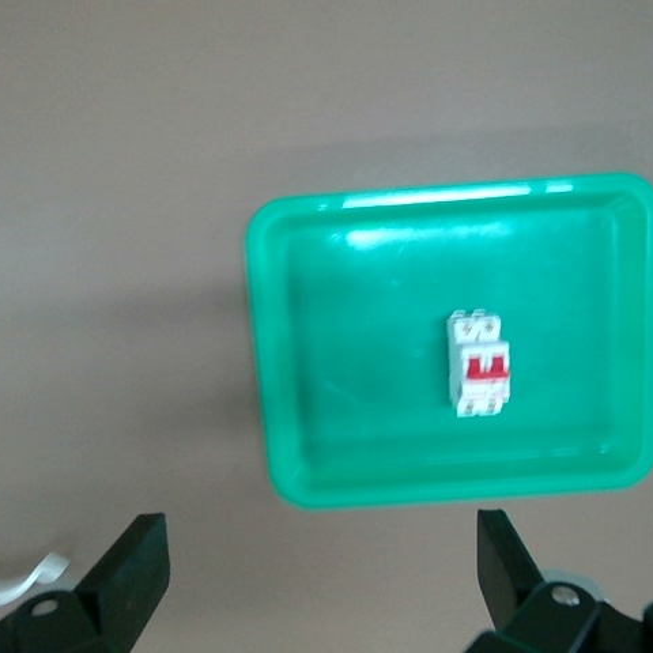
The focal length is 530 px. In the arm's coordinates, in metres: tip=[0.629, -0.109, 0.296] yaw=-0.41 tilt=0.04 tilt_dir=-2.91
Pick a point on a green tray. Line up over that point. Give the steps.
Green tray: at (361, 275)
Going straight down, the gripper lands at: (351, 349)
Error right in the image ≈ 0.009 m
Error up in the image ≈ 0.065 m
Image right, in the arm's axes = (cos(yaw), sin(yaw)) = (cos(-0.41), sin(-0.41)) = (0.917, -0.399)
Image up, in the arm's axes = (-sin(yaw), cos(yaw)) = (0.399, 0.917)
Move = error right × image right + error up × image up = 0.009 × (0.917, -0.399) + 0.065 × (0.399, 0.917) = (0.034, 0.056) m
Goal = tip + move = (0.629, -0.109) + (0.034, 0.056) = (0.663, -0.053) m
Distance to move = √(0.034² + 0.056²) = 0.066 m
Already lined up (within 0.02 m)? 0.066 ≥ 0.02, so no
